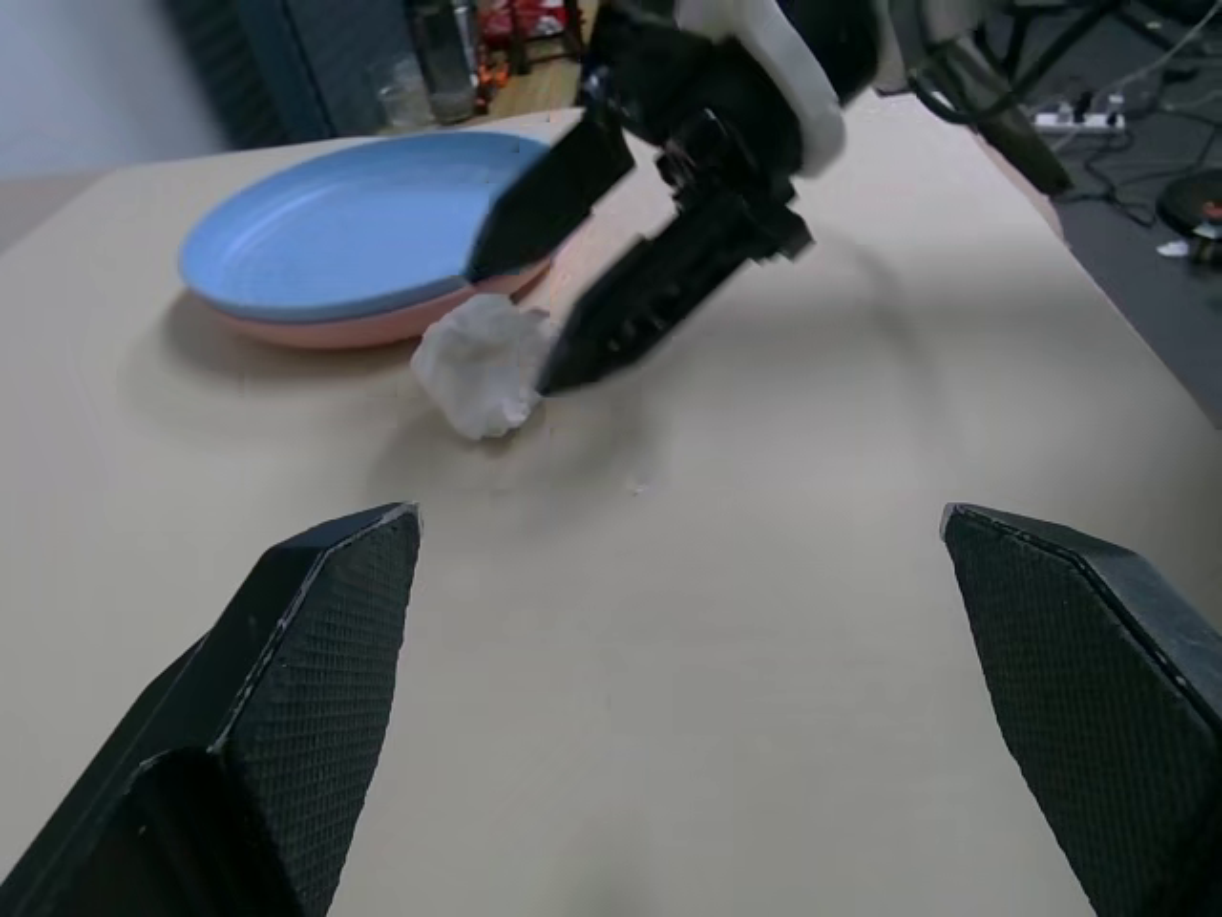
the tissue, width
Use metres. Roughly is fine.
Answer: Around 0.05 m
